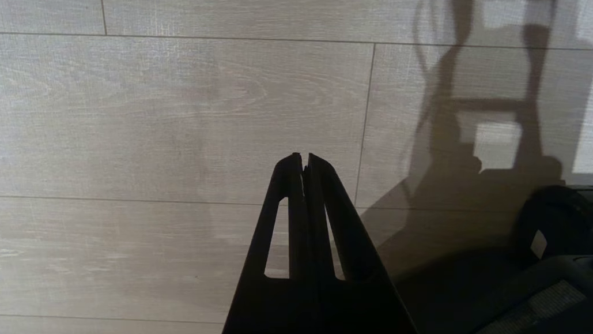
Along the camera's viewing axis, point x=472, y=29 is 41.0cm out.
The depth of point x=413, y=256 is 51.0cm.
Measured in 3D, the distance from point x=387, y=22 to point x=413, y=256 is 29.7cm.
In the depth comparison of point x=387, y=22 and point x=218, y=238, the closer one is point x=387, y=22.
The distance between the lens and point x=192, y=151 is 44.3cm.
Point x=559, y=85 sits 43.6cm from the camera.
